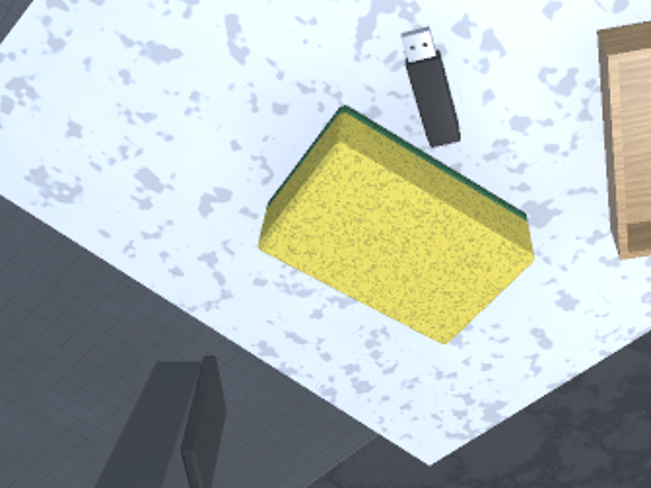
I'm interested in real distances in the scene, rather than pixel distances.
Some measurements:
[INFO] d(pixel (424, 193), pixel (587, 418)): 48.3 in.
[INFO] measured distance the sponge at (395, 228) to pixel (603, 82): 4.3 in.
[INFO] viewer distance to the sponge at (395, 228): 14.4 in.
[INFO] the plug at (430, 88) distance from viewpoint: 13.8 in.
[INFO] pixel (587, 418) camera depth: 57.4 in.
